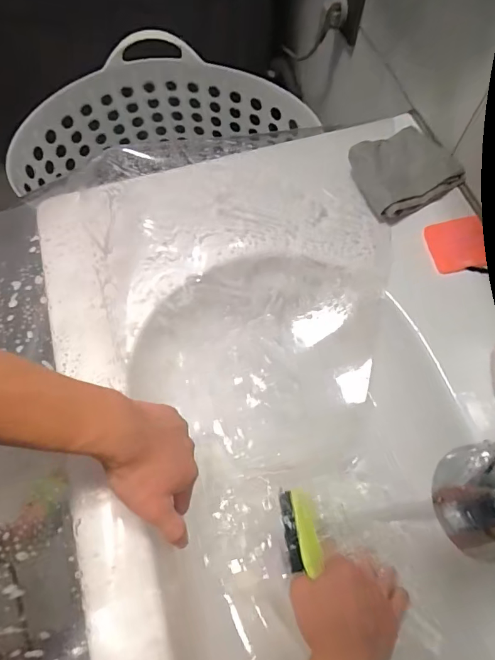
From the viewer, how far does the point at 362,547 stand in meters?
0.44

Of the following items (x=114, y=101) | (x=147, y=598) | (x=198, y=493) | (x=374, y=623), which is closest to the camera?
(x=147, y=598)

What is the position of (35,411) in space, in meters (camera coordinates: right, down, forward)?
(-0.125, 0.048, 0.251)

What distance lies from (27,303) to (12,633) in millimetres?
232

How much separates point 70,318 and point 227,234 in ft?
0.67

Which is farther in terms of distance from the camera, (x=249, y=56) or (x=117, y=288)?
(x=249, y=56)

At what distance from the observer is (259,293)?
0.47 m

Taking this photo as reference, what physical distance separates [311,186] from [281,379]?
0.756 feet

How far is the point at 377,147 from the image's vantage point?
19.62 inches

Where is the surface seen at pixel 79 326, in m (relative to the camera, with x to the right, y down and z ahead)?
(-0.142, -0.003, 0.361)

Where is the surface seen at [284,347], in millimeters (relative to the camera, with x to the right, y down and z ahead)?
(42, 20, 479)

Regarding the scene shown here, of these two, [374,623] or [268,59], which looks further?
[268,59]

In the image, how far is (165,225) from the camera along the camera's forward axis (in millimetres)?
484

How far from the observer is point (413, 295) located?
1.510ft

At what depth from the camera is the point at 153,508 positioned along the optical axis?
13.06 inches

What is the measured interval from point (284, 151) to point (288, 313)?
0.22m

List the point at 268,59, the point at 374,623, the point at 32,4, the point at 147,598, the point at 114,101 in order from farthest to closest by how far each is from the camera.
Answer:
the point at 268,59 > the point at 114,101 > the point at 32,4 > the point at 374,623 > the point at 147,598

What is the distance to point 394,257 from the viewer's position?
471 mm

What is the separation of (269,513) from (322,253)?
28.7cm

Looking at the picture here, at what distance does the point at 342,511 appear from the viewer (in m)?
0.46

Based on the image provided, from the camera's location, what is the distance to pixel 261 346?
1.573 feet

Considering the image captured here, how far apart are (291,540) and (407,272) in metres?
0.31

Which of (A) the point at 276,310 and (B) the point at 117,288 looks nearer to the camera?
(B) the point at 117,288
